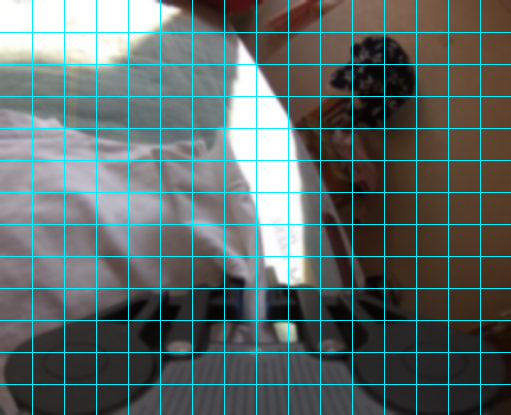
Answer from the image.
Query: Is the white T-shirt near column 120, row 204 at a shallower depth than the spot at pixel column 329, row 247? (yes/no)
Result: yes
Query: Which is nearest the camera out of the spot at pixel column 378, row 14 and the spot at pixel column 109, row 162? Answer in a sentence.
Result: Depth-wise, of the spot at pixel column 378, row 14 and the spot at pixel column 109, row 162, the nearer is the spot at pixel column 109, row 162.
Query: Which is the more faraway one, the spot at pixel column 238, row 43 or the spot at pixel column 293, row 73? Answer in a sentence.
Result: For the spot at pixel column 238, row 43 versus the spot at pixel column 293, row 73, the deeper object is the spot at pixel column 293, row 73.
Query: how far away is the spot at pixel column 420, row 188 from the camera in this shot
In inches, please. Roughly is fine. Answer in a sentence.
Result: The distance between the camera and the spot at pixel column 420, row 188 comes out to 44 in.
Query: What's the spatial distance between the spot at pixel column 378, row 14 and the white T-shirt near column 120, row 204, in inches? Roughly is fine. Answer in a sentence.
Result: The 3D distance between the spot at pixel column 378, row 14 and the white T-shirt near column 120, row 204 comes to 68 in.
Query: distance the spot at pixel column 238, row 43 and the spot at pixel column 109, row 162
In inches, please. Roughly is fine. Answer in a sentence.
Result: The real-world distance between the spot at pixel column 238, row 43 and the spot at pixel column 109, row 162 is approximately 21 in.
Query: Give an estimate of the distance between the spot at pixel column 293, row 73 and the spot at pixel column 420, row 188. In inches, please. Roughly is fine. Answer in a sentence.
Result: Going straight from the spot at pixel column 293, row 73 to the spot at pixel column 420, row 188 covers 42 in.
